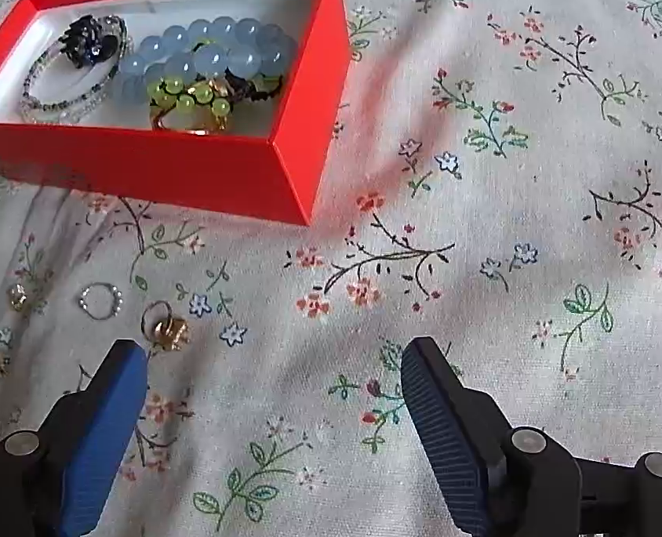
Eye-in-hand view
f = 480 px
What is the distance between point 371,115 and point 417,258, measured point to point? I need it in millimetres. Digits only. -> 68
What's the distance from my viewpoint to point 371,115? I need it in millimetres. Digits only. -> 200
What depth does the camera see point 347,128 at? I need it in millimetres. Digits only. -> 201
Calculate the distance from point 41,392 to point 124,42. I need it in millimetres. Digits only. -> 158
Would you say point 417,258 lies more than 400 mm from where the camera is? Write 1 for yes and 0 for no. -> 0
